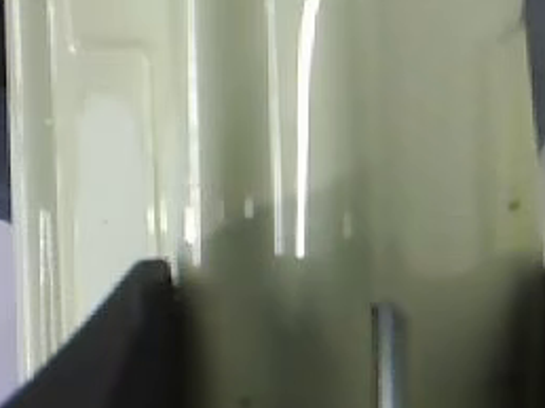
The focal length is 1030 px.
Judging from the image, how far is the surface at (425,377) from the box at (296,130)? No need to be exact.
Answer:
26 millimetres
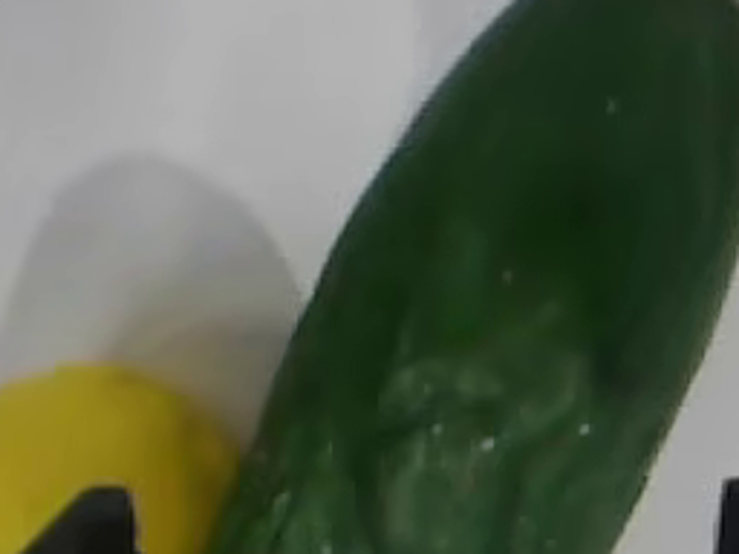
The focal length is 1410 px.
Judging from the image, how far is the surface at (243,139) from the cucumber at (483,483)? No need to be exact.
Answer:
71 millimetres
